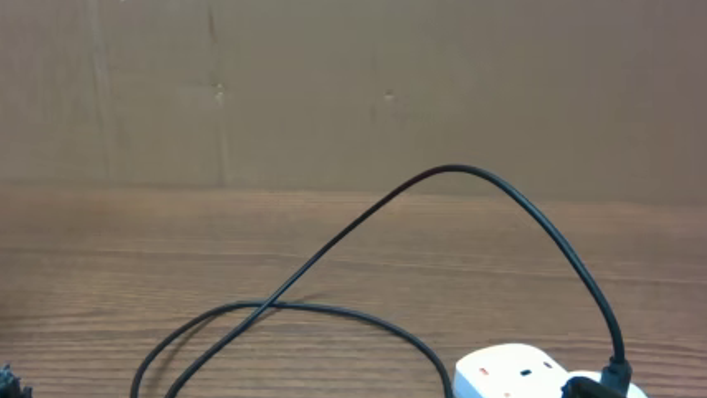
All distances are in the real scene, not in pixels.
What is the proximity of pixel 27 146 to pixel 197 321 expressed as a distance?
16.04 inches

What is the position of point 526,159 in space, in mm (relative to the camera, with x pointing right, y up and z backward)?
(191, 44, -621)

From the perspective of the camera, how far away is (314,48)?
0.581 meters

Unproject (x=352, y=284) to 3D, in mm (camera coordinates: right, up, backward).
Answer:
(-2, -74, -461)

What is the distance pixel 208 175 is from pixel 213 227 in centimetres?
11.3

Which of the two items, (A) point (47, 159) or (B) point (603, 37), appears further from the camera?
(A) point (47, 159)

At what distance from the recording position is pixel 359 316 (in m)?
0.418

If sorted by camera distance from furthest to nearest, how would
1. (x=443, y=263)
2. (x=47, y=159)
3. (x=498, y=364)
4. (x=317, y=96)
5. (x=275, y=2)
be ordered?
(x=47, y=159)
(x=317, y=96)
(x=275, y=2)
(x=443, y=263)
(x=498, y=364)

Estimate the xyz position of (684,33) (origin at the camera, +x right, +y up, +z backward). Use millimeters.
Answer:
(326, 163, -564)

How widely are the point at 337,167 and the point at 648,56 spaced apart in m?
0.339

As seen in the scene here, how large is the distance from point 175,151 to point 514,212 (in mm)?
395

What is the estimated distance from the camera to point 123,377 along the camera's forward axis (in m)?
0.350

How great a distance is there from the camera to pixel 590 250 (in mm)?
527

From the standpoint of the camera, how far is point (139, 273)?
46.6 cm

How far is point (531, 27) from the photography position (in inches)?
22.28

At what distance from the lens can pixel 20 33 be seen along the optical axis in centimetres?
58.2

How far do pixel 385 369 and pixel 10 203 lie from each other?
19.31 inches

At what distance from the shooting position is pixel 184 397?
0.335 m

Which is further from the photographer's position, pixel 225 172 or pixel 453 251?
pixel 225 172

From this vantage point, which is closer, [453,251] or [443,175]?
[453,251]

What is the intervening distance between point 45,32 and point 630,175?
26.75 inches

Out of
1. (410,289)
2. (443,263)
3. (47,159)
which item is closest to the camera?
(410,289)

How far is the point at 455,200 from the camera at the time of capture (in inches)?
24.53
